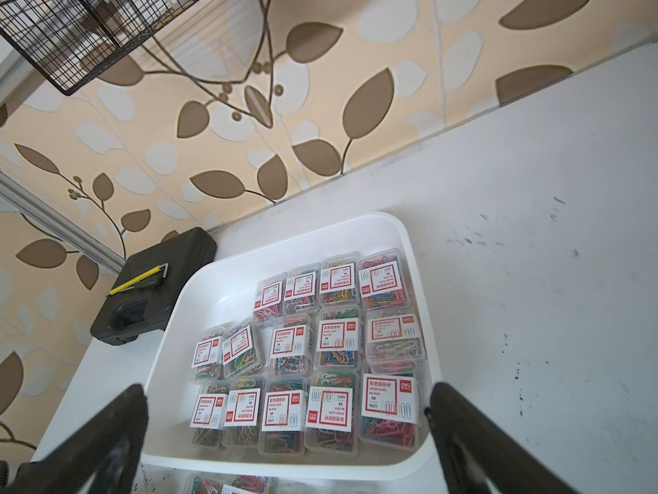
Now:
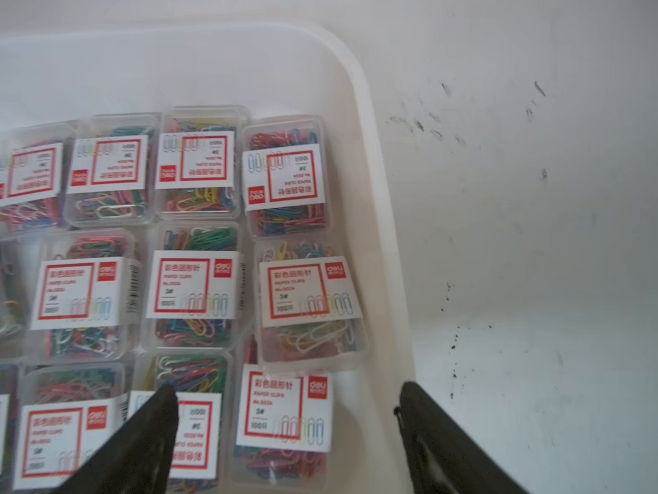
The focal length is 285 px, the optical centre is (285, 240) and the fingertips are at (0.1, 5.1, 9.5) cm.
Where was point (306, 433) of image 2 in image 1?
[400, 411]
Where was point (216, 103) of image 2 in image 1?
[345, 252]
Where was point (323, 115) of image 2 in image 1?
[398, 247]
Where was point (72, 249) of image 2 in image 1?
[285, 325]
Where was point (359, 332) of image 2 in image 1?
[419, 345]
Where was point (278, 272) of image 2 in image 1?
[377, 322]
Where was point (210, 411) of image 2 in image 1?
[347, 396]
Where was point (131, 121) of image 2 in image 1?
[308, 268]
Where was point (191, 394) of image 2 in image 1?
[337, 388]
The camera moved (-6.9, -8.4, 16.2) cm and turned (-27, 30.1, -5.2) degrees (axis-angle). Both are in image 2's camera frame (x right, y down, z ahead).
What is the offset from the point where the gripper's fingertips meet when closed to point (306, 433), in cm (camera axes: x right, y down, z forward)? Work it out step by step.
Same point in image 1: (400, 411)
Lens distortion: small
Without the rotation = (400, 411) rotated by (27, -30.1, 5.2) degrees = (230, 255)
Disparity in y = 255 - 433 = -178 px
Pixels from centre = 255 - 240 = 15 px
Depth = (focal length * move down - pixels from centre * move ahead) / disparity = (285 * (-8.4) - 15 * 16.2) / (-178) = (-2394 - 243) / (-178) = -2637 / (-178) = 14.8 cm
Right of the camera ~ 1.1 cm
Down from the camera ~ 9.4 cm
Offset = (right, down, depth) - fingertips = (1.1, 9.4, 14.8) - (0.1, 5.1, 9.5) = (1.0, 4.3, 5.3) cm
Between the fingers? no
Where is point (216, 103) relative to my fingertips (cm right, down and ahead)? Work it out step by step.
Same point in image 1: (345, 252)
Lens distortion: small
Without the rotation = (345, 252) rotated by (27, -30.1, 5.2) degrees = (192, 103)
Disparity in x = 192 - 216 = -24 px
Pixels from centre = 192 - 285 = -93 px
Depth = (focal length * move right - pixels from centre * move ahead) / disparity = (285 * (-6.9) - (-93) * 16.2) / (-24) = (-1966.5 - (-1506.6)) / (-24) = -459.9 / (-24) = 19.2 cm
Right of the camera ~ -4.7 cm
Down from the camera ~ -8.6 cm
Offset = (right, down, depth) - fingertips = (-4.7, -8.6, 19.2) - (0.1, 5.1, 9.5) = (-4.8, -13.7, 9.7) cm
Between the fingers? no
